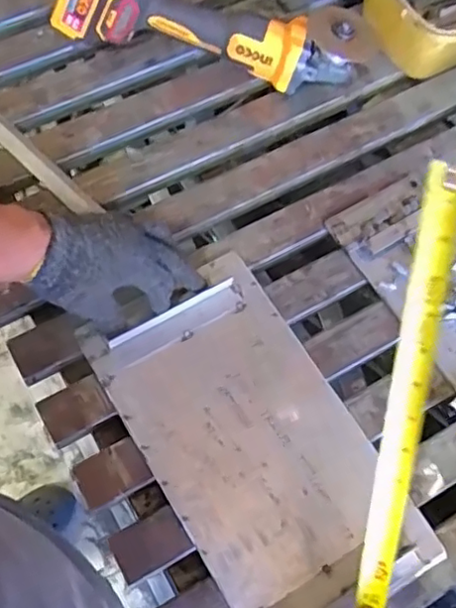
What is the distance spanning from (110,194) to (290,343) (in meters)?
0.27

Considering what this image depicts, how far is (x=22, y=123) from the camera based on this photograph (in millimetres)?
776

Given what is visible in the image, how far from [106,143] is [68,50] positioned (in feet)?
0.49

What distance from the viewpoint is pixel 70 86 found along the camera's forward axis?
79.2 cm

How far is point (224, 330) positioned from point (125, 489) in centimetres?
19.3

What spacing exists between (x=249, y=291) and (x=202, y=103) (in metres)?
0.27

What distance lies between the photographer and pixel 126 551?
1.814 ft

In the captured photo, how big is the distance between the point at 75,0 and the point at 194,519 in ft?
1.95

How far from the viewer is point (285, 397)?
63.6 centimetres

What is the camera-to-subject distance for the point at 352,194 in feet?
2.44

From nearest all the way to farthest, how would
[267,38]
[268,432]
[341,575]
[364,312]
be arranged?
1. [341,575]
2. [268,432]
3. [364,312]
4. [267,38]

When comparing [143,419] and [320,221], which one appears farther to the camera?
[320,221]

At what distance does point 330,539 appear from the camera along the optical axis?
56.9 centimetres

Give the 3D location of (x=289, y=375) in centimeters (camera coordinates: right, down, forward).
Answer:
(6.5, 7.6, 64.7)

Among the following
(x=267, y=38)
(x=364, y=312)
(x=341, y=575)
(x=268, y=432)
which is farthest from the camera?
(x=267, y=38)

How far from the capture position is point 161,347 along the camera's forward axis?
64.0 centimetres

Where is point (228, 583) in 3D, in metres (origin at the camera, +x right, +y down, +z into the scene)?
(0.001, 0.258, 0.550)

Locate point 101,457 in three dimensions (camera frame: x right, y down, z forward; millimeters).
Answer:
(-124, 151, 590)

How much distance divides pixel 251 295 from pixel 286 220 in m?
0.11

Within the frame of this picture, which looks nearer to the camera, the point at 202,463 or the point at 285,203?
the point at 202,463

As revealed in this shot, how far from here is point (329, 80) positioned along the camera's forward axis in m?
0.79

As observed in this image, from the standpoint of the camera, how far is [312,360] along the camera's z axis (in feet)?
2.16

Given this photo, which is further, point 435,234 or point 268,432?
point 268,432
